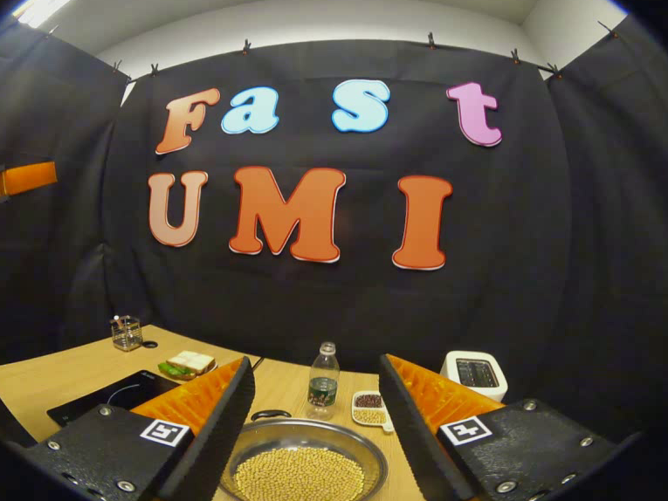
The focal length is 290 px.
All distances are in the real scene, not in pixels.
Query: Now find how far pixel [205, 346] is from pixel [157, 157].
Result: ~75.5 cm.
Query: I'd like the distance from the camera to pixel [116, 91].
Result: ~73.2 cm.
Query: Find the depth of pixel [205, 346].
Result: ~76.6 cm.
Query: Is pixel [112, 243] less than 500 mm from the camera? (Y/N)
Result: N.
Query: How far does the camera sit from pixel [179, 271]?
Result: ~85.5 cm.
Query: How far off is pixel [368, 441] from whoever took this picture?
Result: ~37.9 cm.
